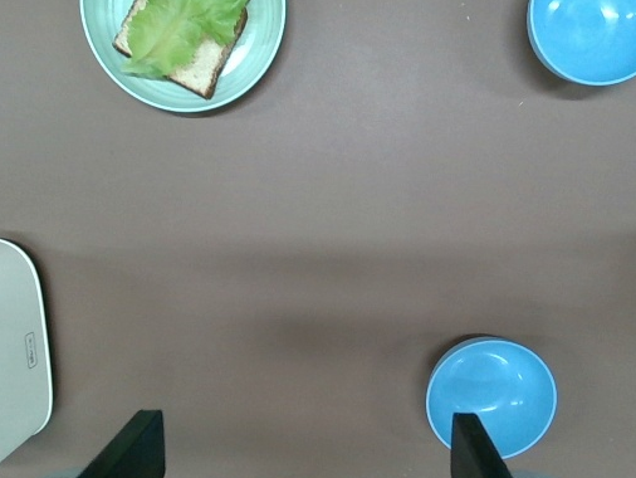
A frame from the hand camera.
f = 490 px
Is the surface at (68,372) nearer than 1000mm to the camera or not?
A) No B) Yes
B) Yes
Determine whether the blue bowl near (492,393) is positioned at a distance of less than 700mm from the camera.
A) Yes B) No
A) Yes
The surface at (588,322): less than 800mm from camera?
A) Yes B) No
A) Yes
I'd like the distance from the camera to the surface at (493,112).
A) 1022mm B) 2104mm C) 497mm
C) 497mm
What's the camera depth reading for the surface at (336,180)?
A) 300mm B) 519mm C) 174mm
B) 519mm
